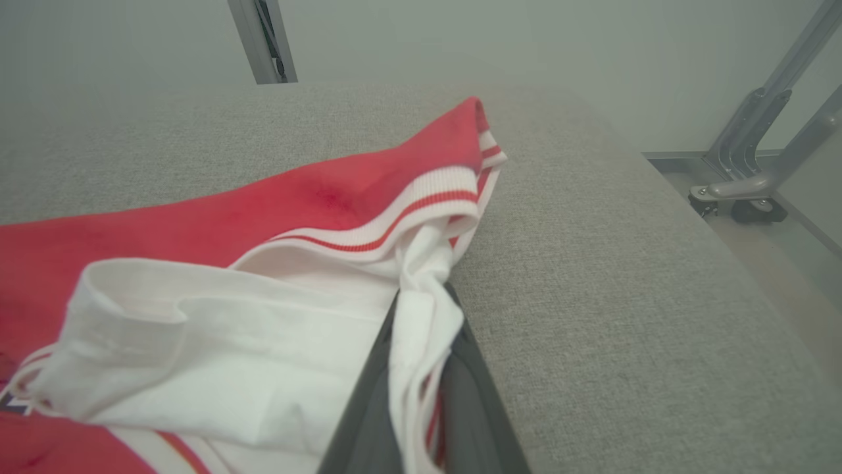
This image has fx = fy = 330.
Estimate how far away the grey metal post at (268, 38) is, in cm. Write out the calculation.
True size ≈ 7.2 cm
Opposite edges: (243, 45), (286, 34)
Size in the image = √((286 - 243)² + (45 - 34)²) = 44 px
Depth = focal length × true size / size in the image = 330 × 7.2 / 44 = 54.0 cm
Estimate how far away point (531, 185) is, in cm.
20.3
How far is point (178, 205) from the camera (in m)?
0.167
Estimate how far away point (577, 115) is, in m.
0.283
